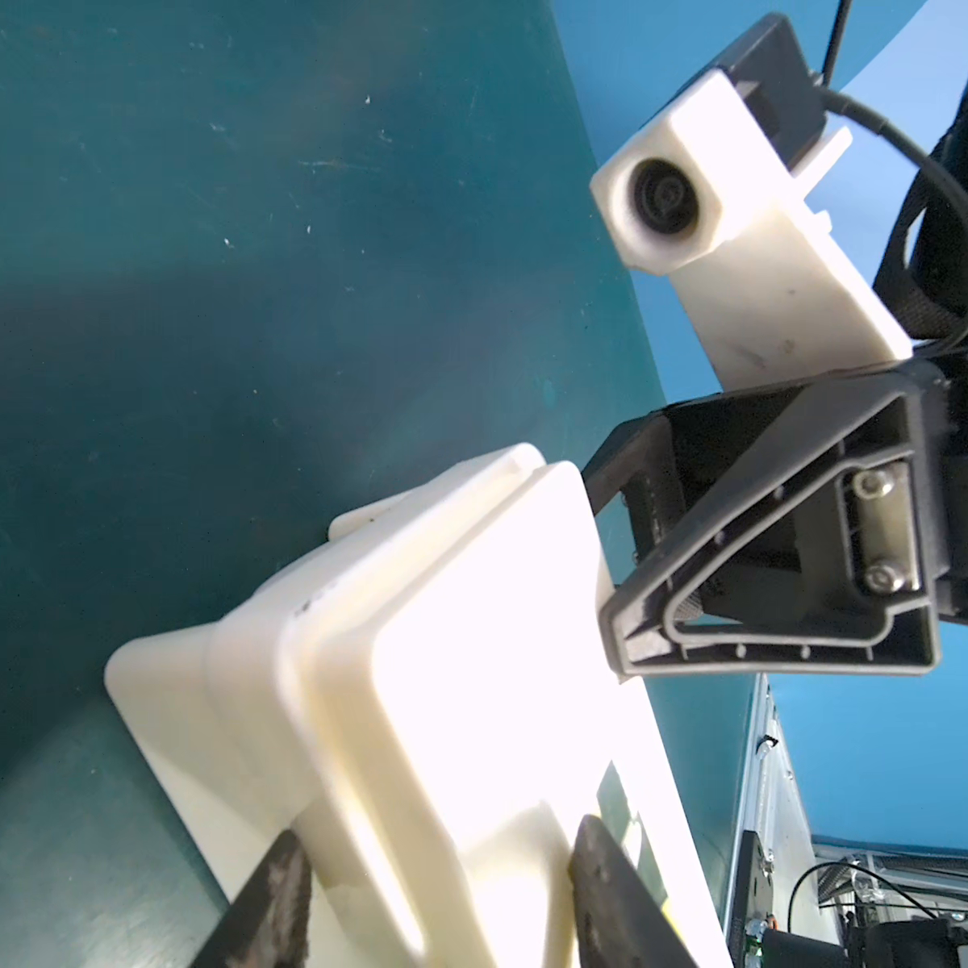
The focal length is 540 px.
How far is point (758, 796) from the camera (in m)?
0.500
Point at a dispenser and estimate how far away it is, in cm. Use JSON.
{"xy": [466, 671], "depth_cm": 8.6}
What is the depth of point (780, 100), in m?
0.124
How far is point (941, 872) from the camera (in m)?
0.594
